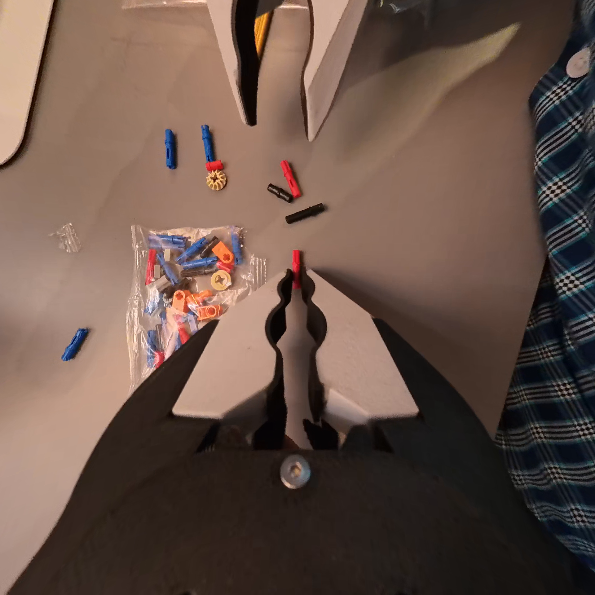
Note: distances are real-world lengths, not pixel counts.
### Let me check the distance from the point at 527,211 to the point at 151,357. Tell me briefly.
approx 9.5 inches

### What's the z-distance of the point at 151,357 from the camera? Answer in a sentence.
The point at 151,357 sits about 6.5 inches away.

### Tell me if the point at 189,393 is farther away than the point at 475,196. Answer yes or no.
no

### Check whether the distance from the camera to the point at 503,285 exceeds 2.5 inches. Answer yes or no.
yes

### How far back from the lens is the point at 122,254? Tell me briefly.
Somewhere near 6.7 inches.

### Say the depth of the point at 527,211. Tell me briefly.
Roughly 5.5 inches.

